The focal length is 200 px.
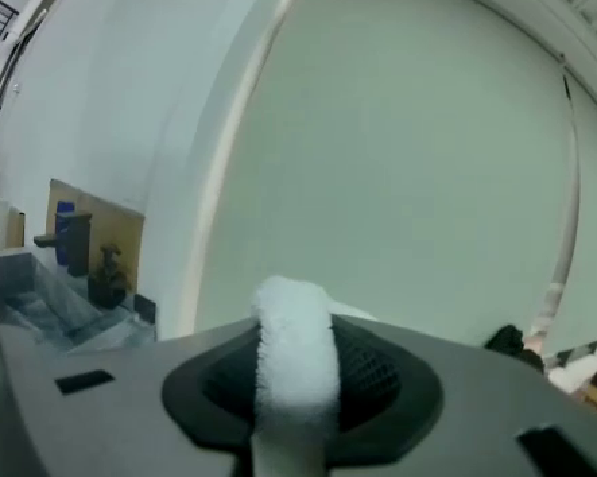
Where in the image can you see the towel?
(293,345)

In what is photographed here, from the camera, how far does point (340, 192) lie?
623mm

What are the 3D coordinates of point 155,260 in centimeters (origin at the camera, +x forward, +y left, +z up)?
(46.7, 36.5, -6.4)

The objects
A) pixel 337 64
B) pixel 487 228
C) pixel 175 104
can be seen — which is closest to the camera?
pixel 175 104

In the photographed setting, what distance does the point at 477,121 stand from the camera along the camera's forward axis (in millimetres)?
572

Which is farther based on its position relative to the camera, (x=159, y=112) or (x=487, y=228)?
(x=487, y=228)

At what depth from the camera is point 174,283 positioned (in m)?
0.52

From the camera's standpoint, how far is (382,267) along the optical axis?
662 millimetres

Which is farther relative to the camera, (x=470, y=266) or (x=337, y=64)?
(x=470, y=266)

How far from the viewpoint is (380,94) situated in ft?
1.89

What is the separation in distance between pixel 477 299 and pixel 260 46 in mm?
1292

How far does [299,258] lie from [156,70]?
2.479 ft

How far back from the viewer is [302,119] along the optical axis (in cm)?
59.0

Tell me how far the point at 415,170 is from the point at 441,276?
1.337ft

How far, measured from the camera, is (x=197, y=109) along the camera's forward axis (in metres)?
0.41

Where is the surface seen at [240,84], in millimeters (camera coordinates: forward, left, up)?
(508, 183, 467)

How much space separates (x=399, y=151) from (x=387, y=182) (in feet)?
0.39

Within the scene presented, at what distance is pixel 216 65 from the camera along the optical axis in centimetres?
39.8
